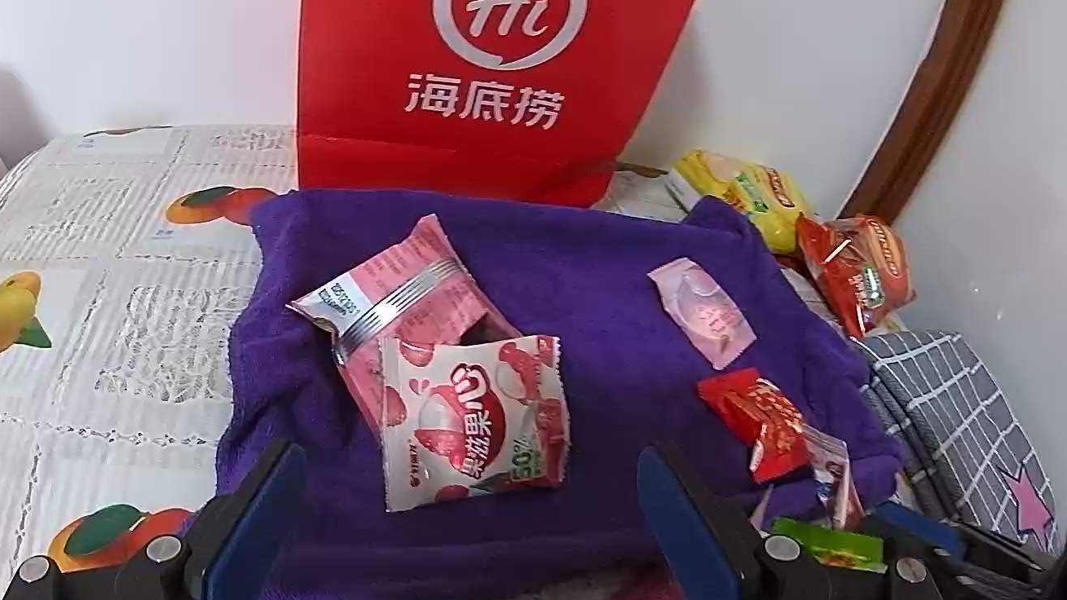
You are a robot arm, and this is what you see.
Prompt: I need the actual distance from the purple towel at (564, 271) to the pink lychee snack packet at (473, 421), not the on-screen one.
Response: 14.7 centimeters

Prompt: Any idea how wide the pink lychee snack packet at (473, 421) is?
Response: 7.7 centimeters

Prompt: Which lies at a shorter distance from the camera: the pink lychee snack packet at (473, 421) or the purple towel at (564, 271)?
Response: The pink lychee snack packet

